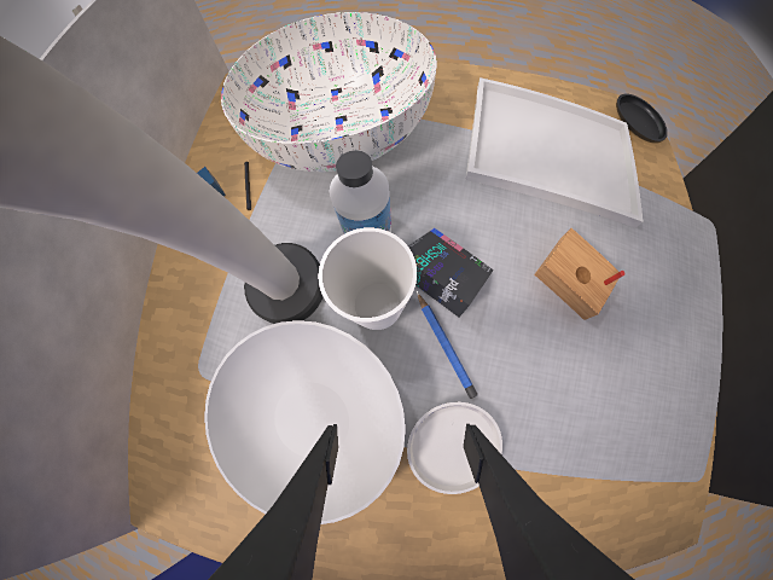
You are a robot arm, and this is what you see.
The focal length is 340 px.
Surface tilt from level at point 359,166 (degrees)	0
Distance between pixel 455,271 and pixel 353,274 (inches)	3.9
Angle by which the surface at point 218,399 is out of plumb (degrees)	25
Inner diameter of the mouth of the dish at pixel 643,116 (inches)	3.9
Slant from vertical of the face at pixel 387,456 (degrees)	31
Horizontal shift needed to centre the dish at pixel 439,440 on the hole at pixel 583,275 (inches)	8.8
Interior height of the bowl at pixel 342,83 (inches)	4.2
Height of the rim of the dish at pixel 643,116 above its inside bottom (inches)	0.5
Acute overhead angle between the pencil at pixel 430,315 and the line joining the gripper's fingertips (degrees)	62
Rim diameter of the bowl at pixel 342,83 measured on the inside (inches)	9.7
